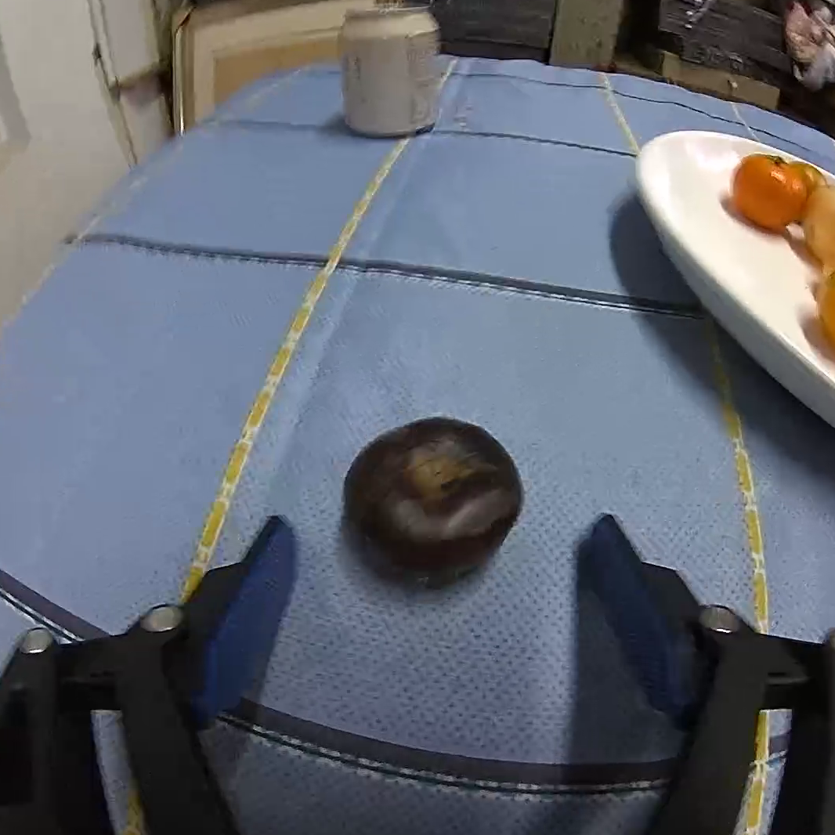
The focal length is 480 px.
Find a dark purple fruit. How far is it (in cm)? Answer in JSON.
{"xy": [434, 493], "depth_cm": 10.4}
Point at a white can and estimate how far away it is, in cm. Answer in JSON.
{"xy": [391, 70], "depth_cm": 24.8}
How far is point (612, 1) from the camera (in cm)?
85.1
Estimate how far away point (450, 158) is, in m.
0.265
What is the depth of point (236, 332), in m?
0.168
